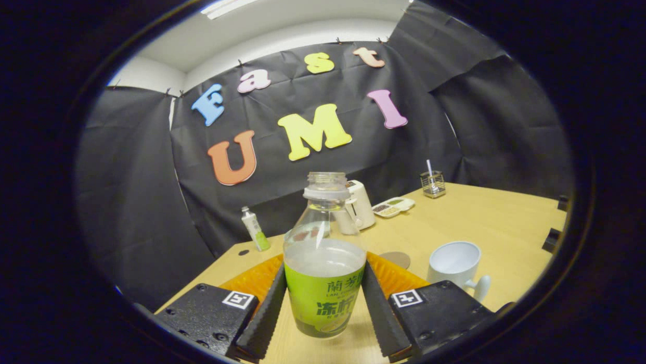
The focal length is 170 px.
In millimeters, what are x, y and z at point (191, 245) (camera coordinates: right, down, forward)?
(-687, 370, 602)

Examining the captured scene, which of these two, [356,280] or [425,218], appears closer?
[356,280]

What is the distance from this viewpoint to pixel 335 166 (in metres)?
0.813

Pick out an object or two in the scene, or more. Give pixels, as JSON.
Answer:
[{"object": "cup", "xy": [455, 264]}, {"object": "table", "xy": [487, 224]}]

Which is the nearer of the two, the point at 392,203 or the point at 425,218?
the point at 425,218

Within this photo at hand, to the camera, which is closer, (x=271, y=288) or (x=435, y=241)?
(x=271, y=288)

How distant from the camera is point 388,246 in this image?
0.350 metres

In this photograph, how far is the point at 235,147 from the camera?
2.656 feet

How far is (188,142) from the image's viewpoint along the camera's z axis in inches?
29.72

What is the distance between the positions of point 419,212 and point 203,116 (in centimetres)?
131.5

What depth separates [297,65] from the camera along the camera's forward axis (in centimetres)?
84.9

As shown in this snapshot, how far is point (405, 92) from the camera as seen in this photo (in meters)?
0.846

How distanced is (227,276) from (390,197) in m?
0.818

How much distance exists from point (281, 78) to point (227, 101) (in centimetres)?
38.1

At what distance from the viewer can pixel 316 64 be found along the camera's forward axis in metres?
0.852

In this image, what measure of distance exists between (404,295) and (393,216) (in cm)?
53.7

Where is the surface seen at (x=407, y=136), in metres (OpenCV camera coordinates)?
(0.480, -0.307, 0.836)

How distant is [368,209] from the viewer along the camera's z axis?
0.510 m
